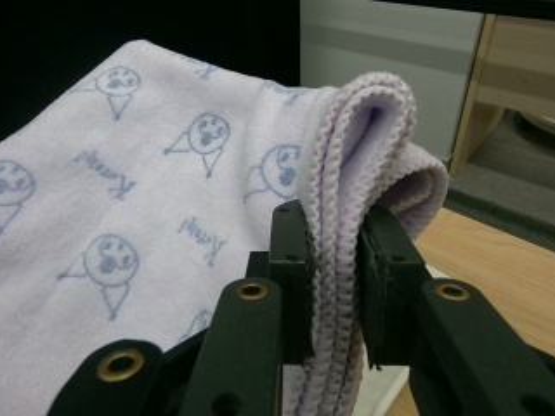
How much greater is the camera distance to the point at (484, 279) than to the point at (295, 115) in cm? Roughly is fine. Approx. 23 centimeters
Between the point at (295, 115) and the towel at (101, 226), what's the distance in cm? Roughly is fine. Approx. 8 centimeters
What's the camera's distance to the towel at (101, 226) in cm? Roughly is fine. Approx. 13 centimeters
